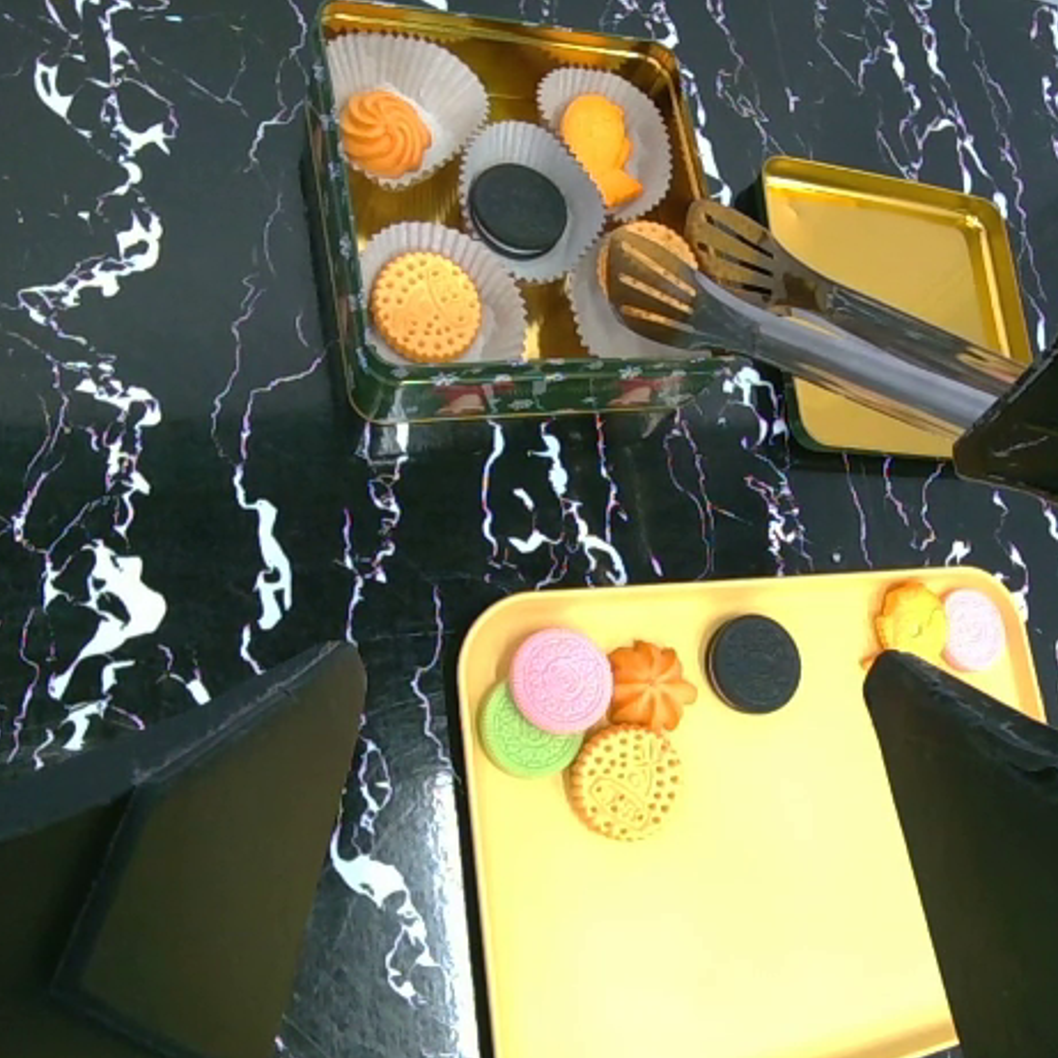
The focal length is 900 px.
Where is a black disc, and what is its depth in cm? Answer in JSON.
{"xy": [753, 662], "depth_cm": 41.1}
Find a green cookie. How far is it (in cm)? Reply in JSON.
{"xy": [524, 751], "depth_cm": 36.4}
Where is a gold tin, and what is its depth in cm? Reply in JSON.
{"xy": [556, 384], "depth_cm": 38.4}
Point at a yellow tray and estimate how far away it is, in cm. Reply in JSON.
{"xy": [740, 953], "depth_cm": 38.6}
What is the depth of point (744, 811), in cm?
40.3
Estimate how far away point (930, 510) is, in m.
0.49
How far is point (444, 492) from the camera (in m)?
0.39
